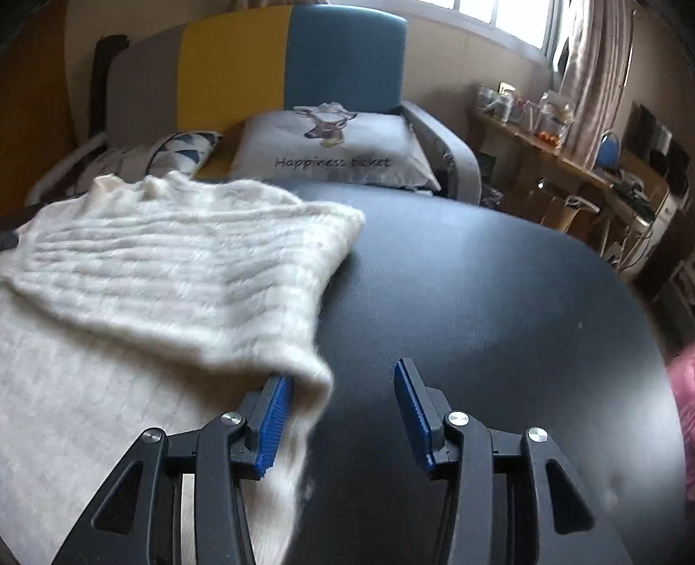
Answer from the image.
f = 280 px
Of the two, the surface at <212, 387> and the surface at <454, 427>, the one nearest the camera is the surface at <454, 427>.
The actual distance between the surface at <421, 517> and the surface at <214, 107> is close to 103.8 cm.
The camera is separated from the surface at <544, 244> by 25.8 cm.
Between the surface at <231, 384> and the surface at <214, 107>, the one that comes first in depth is the surface at <231, 384>.
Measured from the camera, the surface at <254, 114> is 74.8 cm away.
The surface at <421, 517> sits 8.7 cm from the camera.
